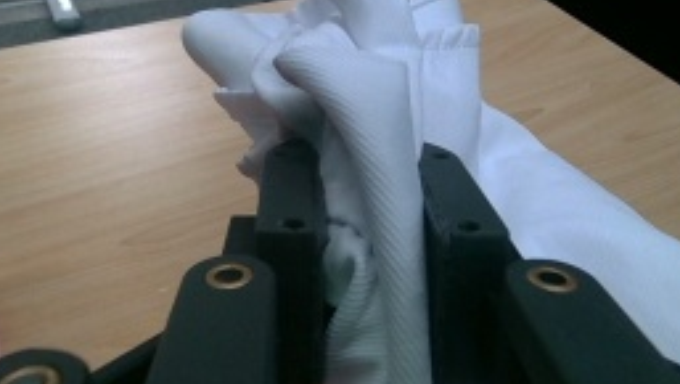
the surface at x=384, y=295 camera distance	9 cm.
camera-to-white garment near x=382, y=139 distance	9 cm.
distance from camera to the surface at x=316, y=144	11 cm.
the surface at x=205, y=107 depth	39 cm.
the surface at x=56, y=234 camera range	30 cm.
